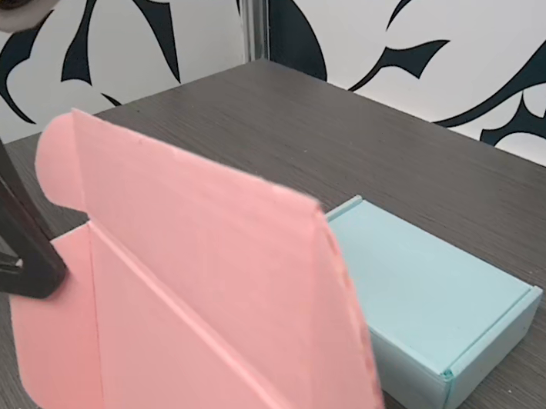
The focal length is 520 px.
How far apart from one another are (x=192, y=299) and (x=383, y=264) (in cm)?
25.2

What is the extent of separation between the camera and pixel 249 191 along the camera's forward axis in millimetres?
91

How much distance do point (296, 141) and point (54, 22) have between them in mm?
364

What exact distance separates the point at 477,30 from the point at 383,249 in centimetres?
35.1

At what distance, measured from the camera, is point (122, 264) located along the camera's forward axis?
16.8 cm

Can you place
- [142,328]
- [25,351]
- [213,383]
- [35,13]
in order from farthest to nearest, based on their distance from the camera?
[25,351] > [35,13] > [142,328] > [213,383]

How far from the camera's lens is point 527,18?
1.833ft

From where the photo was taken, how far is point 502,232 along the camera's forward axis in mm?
453

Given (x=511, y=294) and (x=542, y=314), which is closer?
(x=511, y=294)

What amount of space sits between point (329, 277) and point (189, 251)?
53mm

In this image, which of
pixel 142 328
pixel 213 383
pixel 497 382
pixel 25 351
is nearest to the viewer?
pixel 213 383

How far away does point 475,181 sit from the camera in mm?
525

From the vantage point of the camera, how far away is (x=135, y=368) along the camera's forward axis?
0.175 m

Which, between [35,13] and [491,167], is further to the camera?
[491,167]

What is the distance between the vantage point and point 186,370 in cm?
13.1

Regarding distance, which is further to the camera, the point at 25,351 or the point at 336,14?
the point at 336,14

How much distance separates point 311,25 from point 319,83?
104 mm

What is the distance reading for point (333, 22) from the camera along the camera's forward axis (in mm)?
769

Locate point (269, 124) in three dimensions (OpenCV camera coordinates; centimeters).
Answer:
(-0.6, -9.0, 65.3)

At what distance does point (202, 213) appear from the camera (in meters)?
0.110

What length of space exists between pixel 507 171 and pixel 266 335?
50.7 cm

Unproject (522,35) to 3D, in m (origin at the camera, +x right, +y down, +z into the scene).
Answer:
(0.262, -0.164, 0.566)

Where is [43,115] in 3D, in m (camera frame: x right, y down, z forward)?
(-0.323, -0.114, 0.732)
